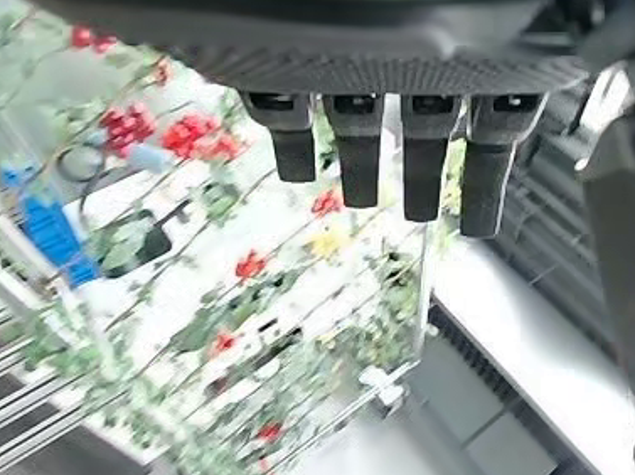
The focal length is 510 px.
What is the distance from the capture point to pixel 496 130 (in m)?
0.125

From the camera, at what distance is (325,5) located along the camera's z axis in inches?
2.17

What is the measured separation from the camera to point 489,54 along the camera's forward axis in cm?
6.2

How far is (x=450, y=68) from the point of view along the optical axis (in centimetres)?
6.8

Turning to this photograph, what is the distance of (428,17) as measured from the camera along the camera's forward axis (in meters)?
0.055

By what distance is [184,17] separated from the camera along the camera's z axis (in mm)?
59

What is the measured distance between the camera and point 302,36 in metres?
0.062

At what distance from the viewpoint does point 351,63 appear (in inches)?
2.76

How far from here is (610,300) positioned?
76mm
